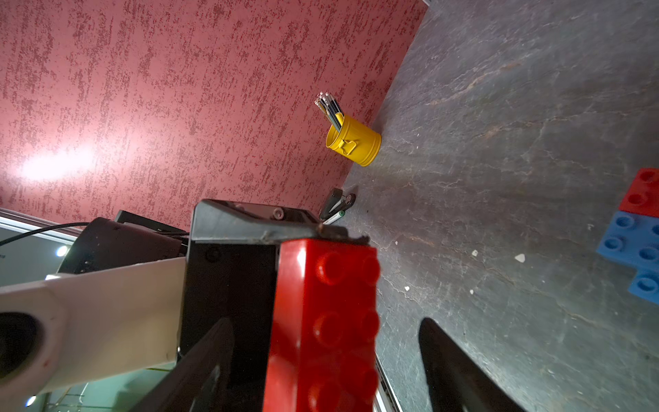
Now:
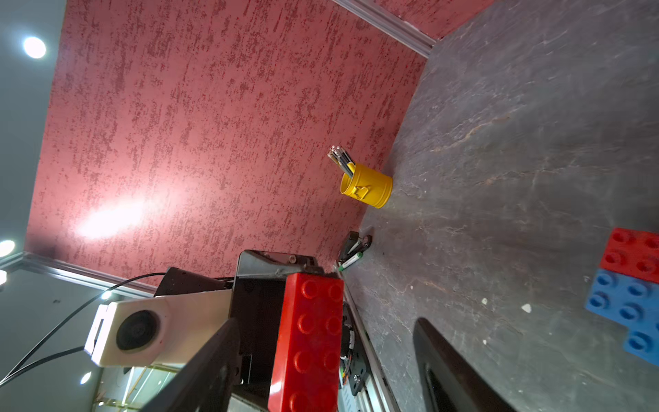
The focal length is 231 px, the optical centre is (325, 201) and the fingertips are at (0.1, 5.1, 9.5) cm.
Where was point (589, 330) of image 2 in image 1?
[586, 276]
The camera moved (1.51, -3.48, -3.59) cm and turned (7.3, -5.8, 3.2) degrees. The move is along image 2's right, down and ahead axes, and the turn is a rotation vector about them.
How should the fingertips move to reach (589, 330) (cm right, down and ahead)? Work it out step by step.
In image 1: (586, 276)
Lens distortion: small
With the camera's turn undone = (586, 276) rotated by (-7.3, 5.8, -3.2) degrees = (669, 305)
Disparity in x = 669 - 589 = 80 px
Pixels from centre = 669 - 325 = 344 px
Depth = (focal length · move right - pixels from centre · move ahead) / disparity = (231 · 1.51 - 344 · (-3.59)) / 80 = (348.81 - (-1234.96)) / 80 = 1583.77 / 80 = 19.8 cm
Right of the camera ≈ 22.7 cm
Down from the camera ≈ 10.3 cm
Offset = (right, down, depth) - fingertips = (22.7, 10.3, 19.8) - (0.1, 5.1, 9.5) = (22.6, 5.2, 10.3) cm
Between the fingers? no
